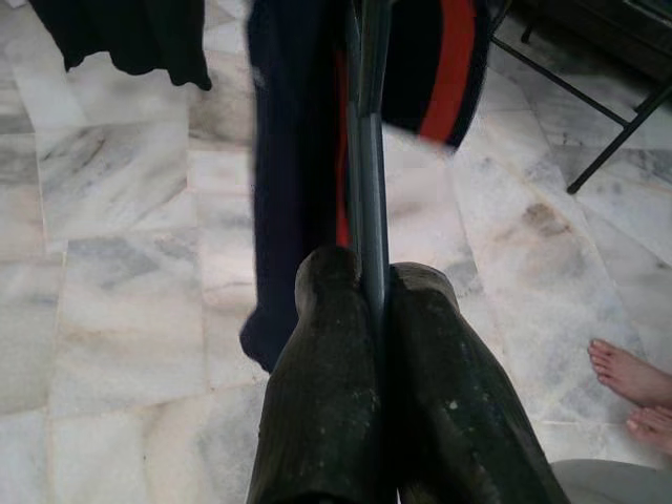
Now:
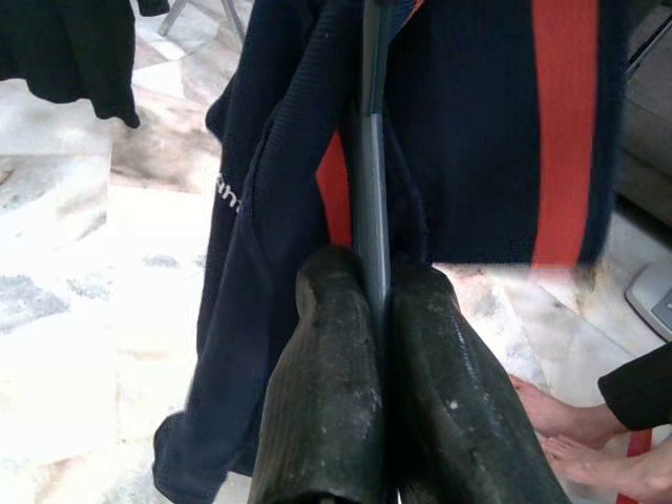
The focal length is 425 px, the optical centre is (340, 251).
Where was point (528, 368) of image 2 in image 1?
[622, 333]
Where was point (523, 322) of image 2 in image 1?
[618, 285]
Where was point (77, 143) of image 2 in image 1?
[157, 110]
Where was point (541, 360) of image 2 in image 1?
[638, 326]
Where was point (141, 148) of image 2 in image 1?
[215, 111]
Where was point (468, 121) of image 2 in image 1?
moved
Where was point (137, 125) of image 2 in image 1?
[209, 88]
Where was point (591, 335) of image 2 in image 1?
out of view
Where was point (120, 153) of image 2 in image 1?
[196, 117]
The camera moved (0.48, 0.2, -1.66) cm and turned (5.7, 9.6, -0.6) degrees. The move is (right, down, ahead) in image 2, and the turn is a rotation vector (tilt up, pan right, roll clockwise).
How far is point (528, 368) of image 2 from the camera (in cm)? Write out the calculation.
Match in image 1: (622, 333)
Lens distortion: small
Corrected for the turn = (622, 333) rotated by (-5.7, -9.6, 0.6) degrees = (533, 371)
Parallax in x = 533 − 528 = 5 px, too small to triangulate
Depth ≈ 100.5 cm
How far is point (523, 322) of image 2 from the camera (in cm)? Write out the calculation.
Match in image 1: (618, 285)
Lens distortion: small
Corrected for the turn = (618, 285) rotated by (-5.7, -9.6, 0.6) degrees = (528, 326)
Parallax in x = 528 − 523 = 5 px, too small to triangulate
Depth ≈ 107.8 cm
